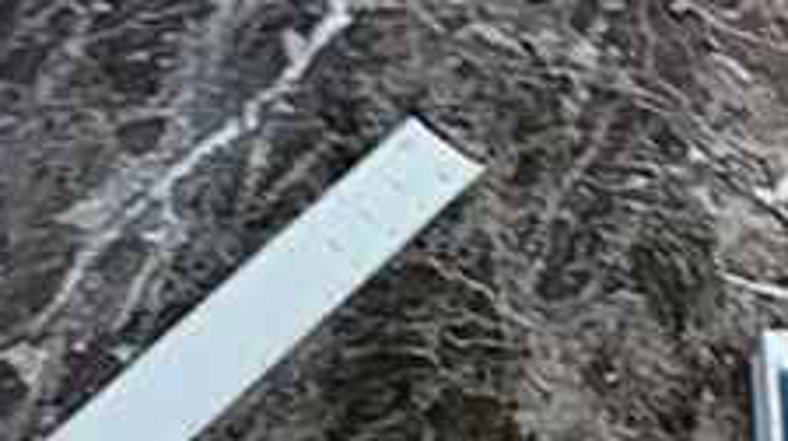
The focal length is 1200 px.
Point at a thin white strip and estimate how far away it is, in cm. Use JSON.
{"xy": [229, 341], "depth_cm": 33.7}
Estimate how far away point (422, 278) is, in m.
0.346
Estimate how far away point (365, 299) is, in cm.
34.4
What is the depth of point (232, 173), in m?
0.375
